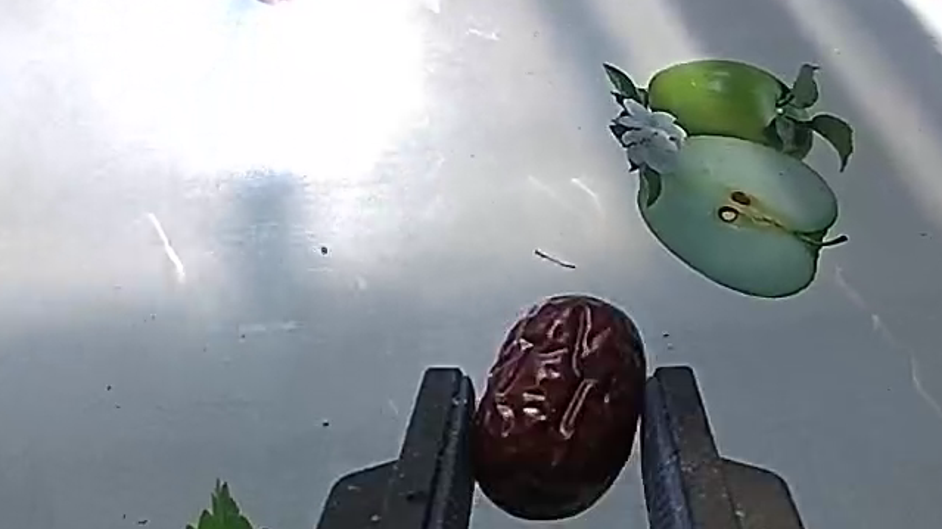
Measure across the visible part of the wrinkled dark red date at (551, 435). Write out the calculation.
Physical size ≈ 3.2 cm
Opposite edges: (526, 519), (595, 298)
Apparent size = √((595 - 526)² + (519 - 298)²) = 232 px
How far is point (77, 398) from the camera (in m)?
0.178
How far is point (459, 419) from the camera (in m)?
0.105
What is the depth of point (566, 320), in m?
0.122
